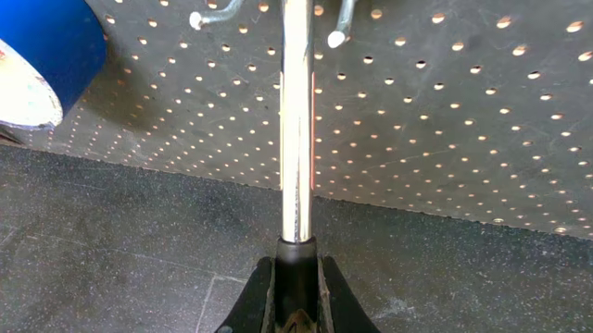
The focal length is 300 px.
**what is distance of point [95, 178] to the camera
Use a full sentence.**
From where the picture was taken, point [95, 178] is about 355 millimetres away.

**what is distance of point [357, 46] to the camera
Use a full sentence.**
From where the picture was taken, point [357, 46] is about 149 millimetres away.

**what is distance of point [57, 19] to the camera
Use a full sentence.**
From where the picture was taken, point [57, 19] is about 150 millimetres away.

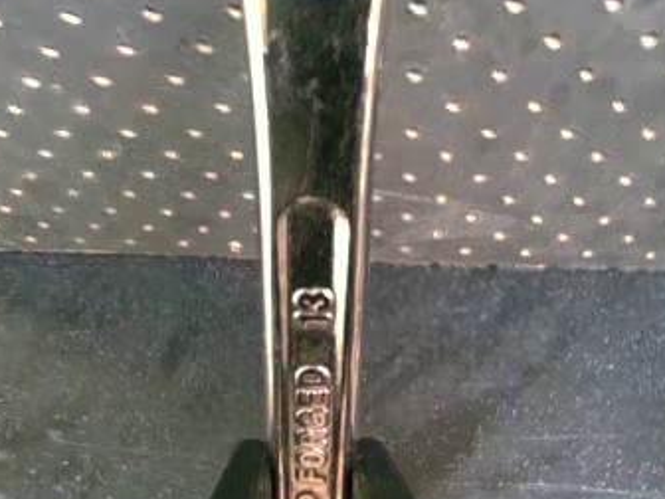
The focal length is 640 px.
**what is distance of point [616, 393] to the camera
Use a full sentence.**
From where the picture was taken, point [616, 393] is about 271 millimetres away.

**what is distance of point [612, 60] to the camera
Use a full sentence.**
From where the picture was taken, point [612, 60] is about 193 millimetres away.

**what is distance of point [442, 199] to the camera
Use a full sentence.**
From where the picture was taken, point [442, 199] is about 258 millimetres away.

